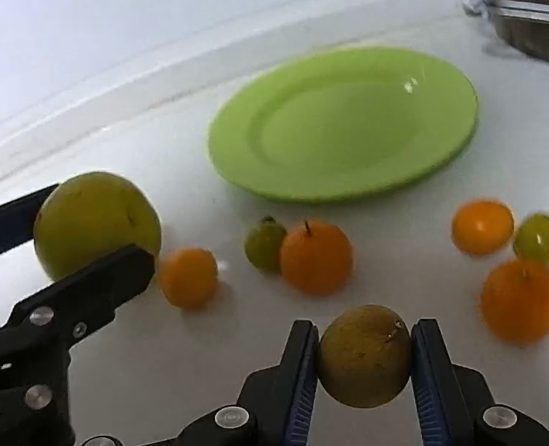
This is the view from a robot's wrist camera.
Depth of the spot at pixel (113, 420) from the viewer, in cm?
It's roughly 22.9 cm from the lens.
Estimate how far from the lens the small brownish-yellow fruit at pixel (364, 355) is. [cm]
Approximately 10.5 cm.
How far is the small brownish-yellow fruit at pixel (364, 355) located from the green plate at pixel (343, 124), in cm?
It comes to 28.4 cm.
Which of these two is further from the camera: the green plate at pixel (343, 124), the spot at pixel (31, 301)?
I think the green plate at pixel (343, 124).
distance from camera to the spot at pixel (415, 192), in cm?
Depth: 29.0 cm.
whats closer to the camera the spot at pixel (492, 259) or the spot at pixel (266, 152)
The spot at pixel (492, 259) is closest.
